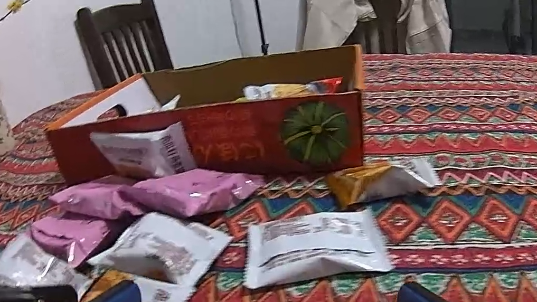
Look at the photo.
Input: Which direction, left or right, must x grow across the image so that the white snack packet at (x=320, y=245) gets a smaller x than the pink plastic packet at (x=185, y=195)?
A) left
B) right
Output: A) left
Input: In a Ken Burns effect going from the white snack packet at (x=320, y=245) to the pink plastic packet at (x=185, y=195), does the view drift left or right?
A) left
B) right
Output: A) left
